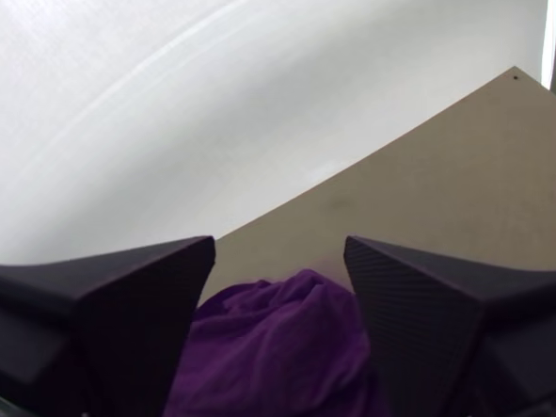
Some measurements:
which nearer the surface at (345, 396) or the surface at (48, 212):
the surface at (345, 396)
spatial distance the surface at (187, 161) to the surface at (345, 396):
12.1 inches
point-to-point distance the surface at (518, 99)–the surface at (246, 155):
14.0 inches
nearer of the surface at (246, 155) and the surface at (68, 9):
the surface at (68, 9)
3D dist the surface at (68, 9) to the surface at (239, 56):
7.2 inches
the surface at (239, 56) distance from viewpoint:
11.9 inches
